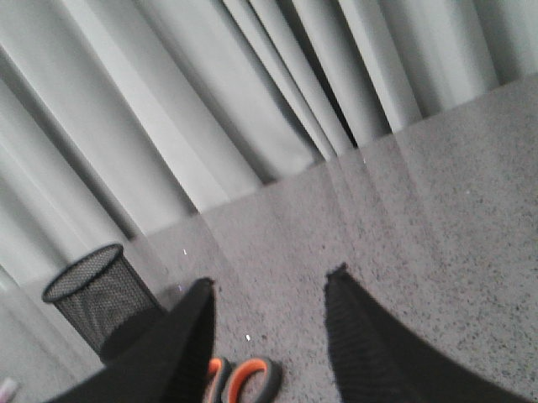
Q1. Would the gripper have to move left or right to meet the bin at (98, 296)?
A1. left

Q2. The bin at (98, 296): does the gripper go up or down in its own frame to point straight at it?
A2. down

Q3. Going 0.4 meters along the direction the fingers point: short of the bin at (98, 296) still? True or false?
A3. false

